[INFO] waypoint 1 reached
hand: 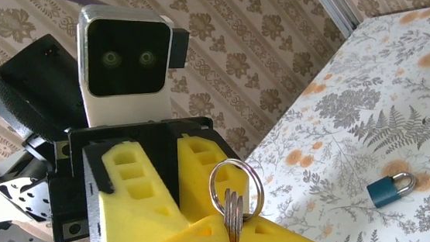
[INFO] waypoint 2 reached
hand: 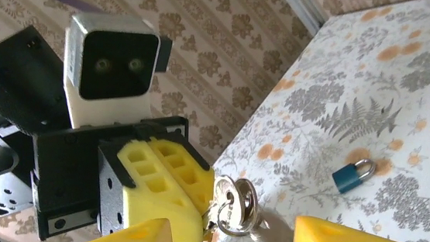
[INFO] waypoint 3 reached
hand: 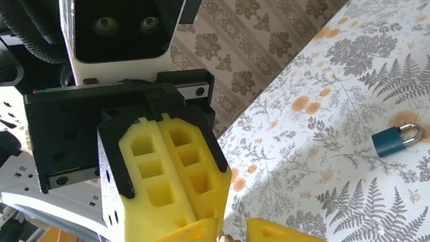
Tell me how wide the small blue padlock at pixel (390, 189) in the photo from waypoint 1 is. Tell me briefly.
Around 1.3in, I'd say.
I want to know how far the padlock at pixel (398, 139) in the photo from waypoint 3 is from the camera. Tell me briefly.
It's about 15.7in away.
